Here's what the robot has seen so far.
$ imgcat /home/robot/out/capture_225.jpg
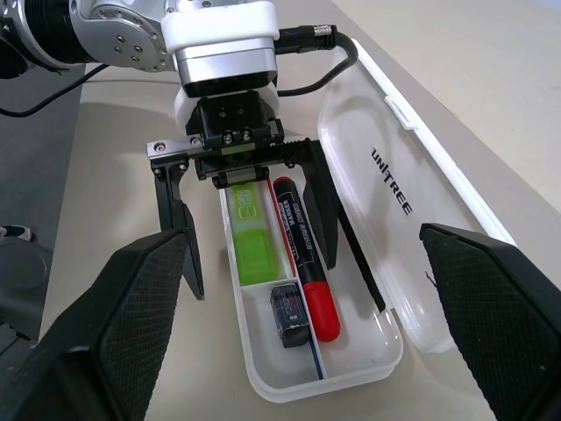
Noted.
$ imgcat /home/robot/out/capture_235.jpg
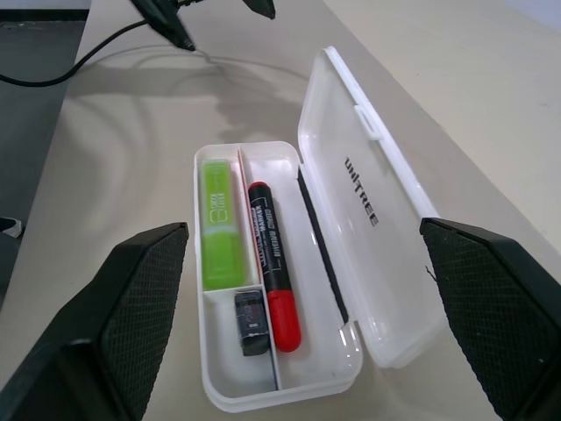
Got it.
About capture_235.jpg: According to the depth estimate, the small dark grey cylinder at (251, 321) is 18.7 centimetres from the camera.
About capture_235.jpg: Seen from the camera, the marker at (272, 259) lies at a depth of 21.4 centimetres.
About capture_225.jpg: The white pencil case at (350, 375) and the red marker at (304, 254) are 7.3 centimetres apart.
